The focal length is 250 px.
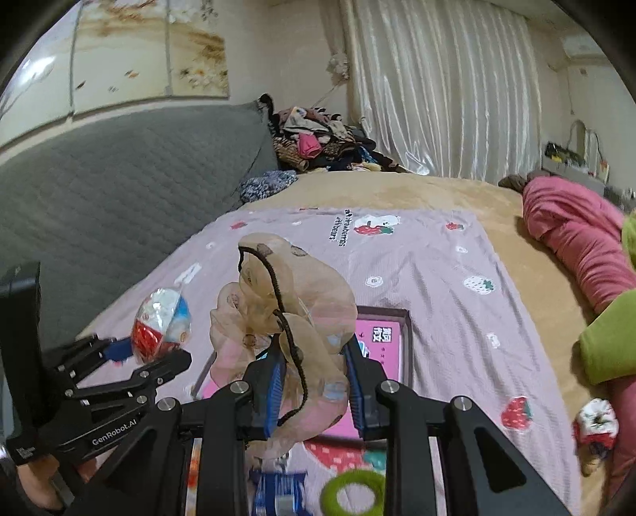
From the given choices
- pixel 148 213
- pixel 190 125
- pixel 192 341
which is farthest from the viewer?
pixel 190 125

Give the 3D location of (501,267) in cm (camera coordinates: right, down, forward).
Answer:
(45.7, -2.5, 47.4)

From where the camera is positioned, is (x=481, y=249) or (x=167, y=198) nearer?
(x=481, y=249)

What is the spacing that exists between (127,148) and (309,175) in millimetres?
1136

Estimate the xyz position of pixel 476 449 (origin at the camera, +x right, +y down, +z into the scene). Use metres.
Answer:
(0.043, 0.046, 0.042)

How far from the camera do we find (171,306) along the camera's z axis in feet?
0.541

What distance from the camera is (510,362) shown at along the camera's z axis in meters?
0.284

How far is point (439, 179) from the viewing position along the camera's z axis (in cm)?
121.4

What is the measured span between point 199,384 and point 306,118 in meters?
2.011

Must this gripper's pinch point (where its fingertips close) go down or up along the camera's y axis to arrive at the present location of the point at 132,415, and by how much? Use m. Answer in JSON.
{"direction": "down", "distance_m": 0.040}

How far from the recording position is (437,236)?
2.064ft

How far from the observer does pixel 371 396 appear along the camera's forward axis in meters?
0.072

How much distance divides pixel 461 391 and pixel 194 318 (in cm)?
51.2

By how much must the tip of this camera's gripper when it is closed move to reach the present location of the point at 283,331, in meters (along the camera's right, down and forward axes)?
(-0.015, -0.014, -0.029)

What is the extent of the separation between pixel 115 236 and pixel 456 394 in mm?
935

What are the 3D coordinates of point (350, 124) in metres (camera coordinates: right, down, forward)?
(0.356, -1.573, 2.139)

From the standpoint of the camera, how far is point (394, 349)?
36.3 cm

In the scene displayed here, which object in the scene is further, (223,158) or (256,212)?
(223,158)

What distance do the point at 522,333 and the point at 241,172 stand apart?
1369mm

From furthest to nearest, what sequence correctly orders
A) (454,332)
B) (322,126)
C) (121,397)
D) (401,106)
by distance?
(401,106) > (322,126) > (454,332) > (121,397)

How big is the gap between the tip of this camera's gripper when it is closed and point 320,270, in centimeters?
4.5

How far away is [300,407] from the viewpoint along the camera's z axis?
9.5 cm

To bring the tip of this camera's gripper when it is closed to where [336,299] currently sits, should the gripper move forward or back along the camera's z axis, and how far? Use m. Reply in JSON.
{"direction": "back", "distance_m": 0.023}

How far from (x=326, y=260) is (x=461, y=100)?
2.444 meters

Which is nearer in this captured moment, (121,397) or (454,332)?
(121,397)

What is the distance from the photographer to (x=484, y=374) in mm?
287

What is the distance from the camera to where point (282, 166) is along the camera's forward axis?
5.360ft
